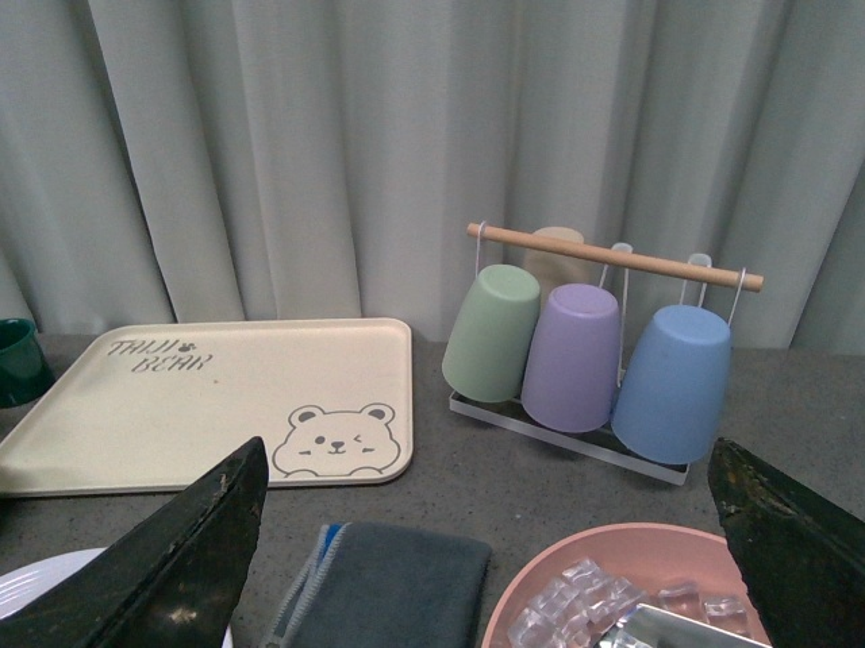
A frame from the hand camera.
Question: In a left-right mirrored copy of this photo, which side shows the plate at [22, 586], left or right?
Answer: right

Question: Which direction, left or right, would you tug the cup rack at [599, 444] to get it farther from the middle of the image?
Answer: right

